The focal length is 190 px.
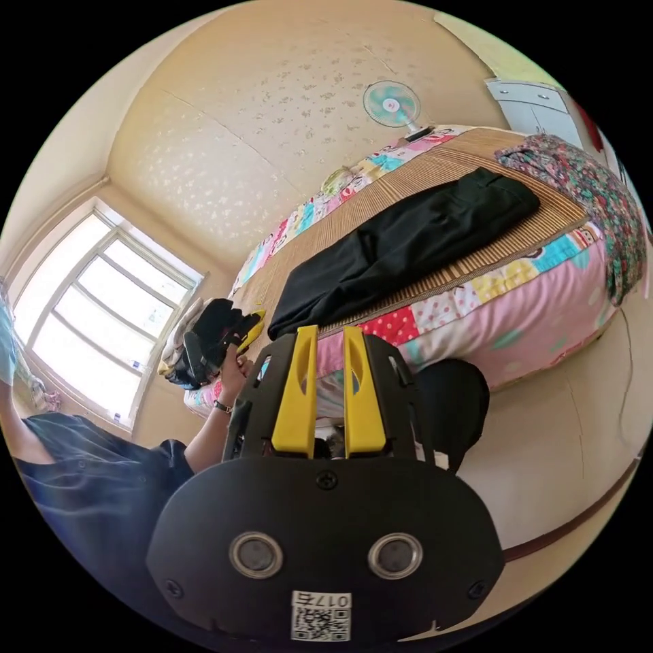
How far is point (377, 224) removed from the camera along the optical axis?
430 millimetres

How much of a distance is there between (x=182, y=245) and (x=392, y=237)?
2281 mm

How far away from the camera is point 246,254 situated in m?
1.865

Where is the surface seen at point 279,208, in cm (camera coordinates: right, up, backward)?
(-43.0, 110.9, -146.3)

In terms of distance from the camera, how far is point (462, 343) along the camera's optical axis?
0.780 ft

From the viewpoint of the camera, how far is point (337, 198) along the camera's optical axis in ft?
3.150

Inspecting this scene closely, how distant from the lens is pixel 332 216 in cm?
79.4

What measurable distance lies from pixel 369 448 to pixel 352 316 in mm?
301

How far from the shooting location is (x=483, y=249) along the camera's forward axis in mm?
230

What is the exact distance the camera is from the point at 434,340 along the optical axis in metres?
0.254

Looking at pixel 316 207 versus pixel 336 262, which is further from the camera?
pixel 316 207

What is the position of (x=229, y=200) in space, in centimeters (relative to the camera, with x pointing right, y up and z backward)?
(-89.7, 121.7, -137.0)

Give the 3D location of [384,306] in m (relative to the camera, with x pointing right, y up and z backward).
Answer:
(0.096, 0.046, -0.313)

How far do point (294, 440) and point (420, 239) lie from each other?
33.6 centimetres

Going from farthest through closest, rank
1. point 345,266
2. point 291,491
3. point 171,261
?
point 171,261, point 345,266, point 291,491

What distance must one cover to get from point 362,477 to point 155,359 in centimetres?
197.9

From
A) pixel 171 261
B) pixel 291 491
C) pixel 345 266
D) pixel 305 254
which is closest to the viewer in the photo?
pixel 291 491

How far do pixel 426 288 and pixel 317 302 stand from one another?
0.214 m

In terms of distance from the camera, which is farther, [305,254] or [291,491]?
[305,254]

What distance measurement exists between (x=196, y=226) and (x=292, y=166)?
3.887 feet

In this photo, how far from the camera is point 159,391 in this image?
1.214 m

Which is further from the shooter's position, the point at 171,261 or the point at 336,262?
the point at 171,261

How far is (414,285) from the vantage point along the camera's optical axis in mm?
292
